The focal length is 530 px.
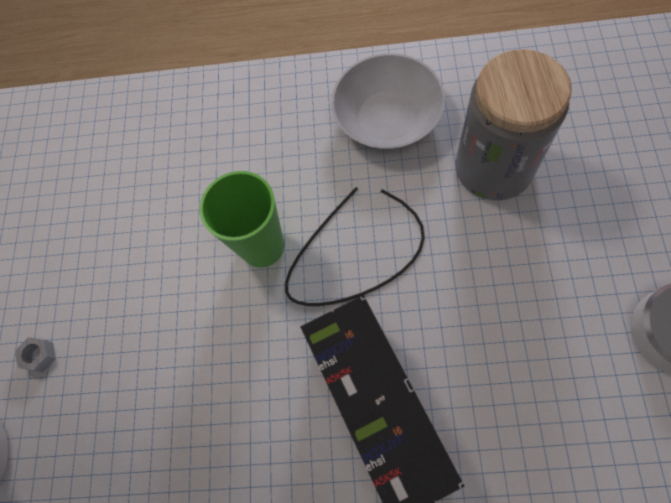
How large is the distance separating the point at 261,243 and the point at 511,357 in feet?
0.884

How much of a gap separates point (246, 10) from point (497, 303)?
4.736ft

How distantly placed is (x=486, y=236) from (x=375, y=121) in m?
0.188

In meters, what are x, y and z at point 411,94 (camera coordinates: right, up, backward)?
(0.091, 0.188, -0.638)

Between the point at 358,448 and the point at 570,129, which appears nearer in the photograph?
the point at 358,448

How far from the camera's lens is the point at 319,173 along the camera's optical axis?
2.035 feet

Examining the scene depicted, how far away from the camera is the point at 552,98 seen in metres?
0.458

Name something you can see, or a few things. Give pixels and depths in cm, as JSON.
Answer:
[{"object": "nut", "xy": [28, 351], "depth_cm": 56.9}, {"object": "cup", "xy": [241, 215], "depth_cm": 56.6}, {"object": "bowl", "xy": [387, 101], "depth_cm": 64.1}, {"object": "jar", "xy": [511, 122], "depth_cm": 45.5}]

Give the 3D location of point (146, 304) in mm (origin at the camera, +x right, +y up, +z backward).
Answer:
(-206, -58, -583)

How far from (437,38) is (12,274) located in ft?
4.353

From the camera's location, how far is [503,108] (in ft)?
1.505

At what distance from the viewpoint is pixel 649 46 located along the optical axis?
2.095 feet

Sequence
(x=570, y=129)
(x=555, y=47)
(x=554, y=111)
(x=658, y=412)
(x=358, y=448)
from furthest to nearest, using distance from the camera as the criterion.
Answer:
(x=555, y=47), (x=570, y=129), (x=658, y=412), (x=554, y=111), (x=358, y=448)

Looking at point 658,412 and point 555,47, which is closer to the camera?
point 658,412

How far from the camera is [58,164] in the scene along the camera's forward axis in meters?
0.658

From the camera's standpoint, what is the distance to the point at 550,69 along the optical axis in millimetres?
468

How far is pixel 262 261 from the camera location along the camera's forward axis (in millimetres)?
561

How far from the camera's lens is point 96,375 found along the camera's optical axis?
22.08 inches
